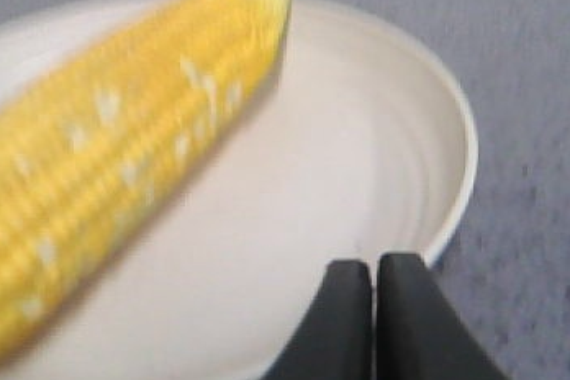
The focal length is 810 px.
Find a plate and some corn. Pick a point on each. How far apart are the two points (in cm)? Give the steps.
Plate: pixel (354, 164), depth: about 25.9 cm
Corn: pixel (13, 215), depth: about 19.7 cm
Gap in the image plane: about 8.1 cm
Depth gap = 25.9 - 19.7 = 6.2 cm
Distance = sqrt(gap in the image plane^2 + depth gap^2) = sqrt(8.1^2 + 6.2^2) = 10.2 cm
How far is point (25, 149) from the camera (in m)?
0.209
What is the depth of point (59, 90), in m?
0.227
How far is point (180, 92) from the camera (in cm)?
24.5
